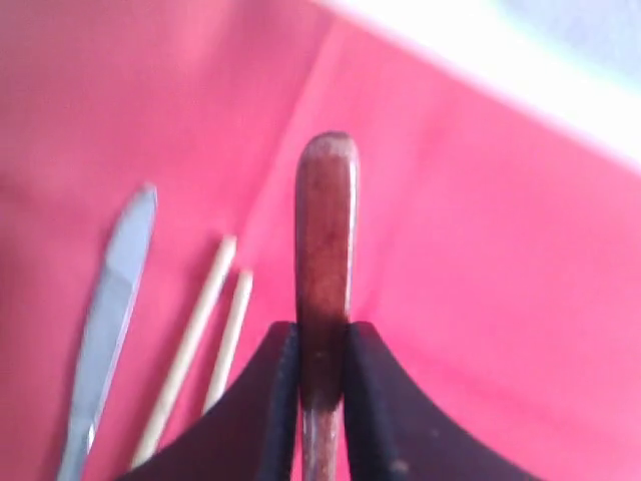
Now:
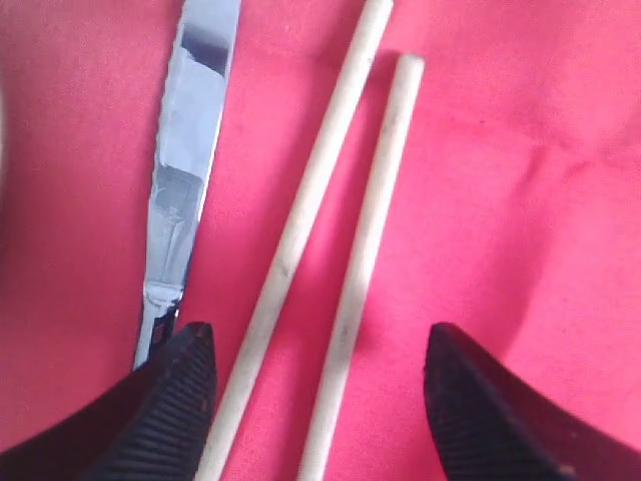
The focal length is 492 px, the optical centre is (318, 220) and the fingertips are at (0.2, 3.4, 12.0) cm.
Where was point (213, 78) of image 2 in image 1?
[128, 285]
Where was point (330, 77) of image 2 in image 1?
[196, 285]
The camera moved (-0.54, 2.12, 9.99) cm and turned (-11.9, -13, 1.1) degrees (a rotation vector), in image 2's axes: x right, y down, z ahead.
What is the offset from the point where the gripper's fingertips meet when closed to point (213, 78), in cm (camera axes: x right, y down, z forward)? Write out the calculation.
Same point in image 1: (128, 285)
Lens distortion: small
With the camera's turn undone = (128, 285) rotated by (11.9, 13, -1.1) degrees = (249, 184)
Parallax in y = 184 - 78 = 106 px
Pixels from centre = 184 - 220 = -36 px
Depth = (focal length × move down - pixels from centre × move ahead) / parallax = (492 × 2.12 - (-36) × 9.99) / 106 = (1043.04 - (-359.64)) / 106 = 1402.68 / 106 = 13.2 cm
Right of the camera = (x - centre x) × depth / focal length = (213 - 318) × 13.2 / 492 = -2.8 cm
Down from the camera = (y - centre y) × depth / focal length = (78 - 220) × 13.2 / 492 = -3.8 cm
Offset = (right, down, depth) - fingertips = (-2.8, -3.8, 13.2) - (0.2, 3.4, 12.0) = (-3.0, -7.2, 1.2) cm
Between the fingers? no
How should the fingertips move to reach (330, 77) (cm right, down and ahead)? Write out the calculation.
Same point in image 1: (196, 285)
Lens distortion: small
With the camera's turn undone = (196, 285) rotated by (11.9, 13, -1.1) degrees = (311, 183)
Parallax in y = 183 - 77 = 106 px
Pixels from centre = 183 - 220 = -37 px
Depth = (focal length × move down - pixels from centre × move ahead) / parallax = (492 × 2.12 - (-37) × 9.99) / 106 = (1043.04 - (-369.63)) / 106 = 1412.67 / 106 = 13.3 cm
Right of the camera = (x - centre x) × depth / focal length = (330 - 318) × 13.3 / 492 = 0.3 cm
Down from the camera = (y - centre y) × depth / focal length = (77 - 220) × 13.3 / 492 = -3.9 cm
Offset = (right, down, depth) - fingertips = (0.3, -3.9, 13.3) - (0.2, 3.4, 12.0) = (0.1, -7.3, 1.3) cm
Between the fingers? no
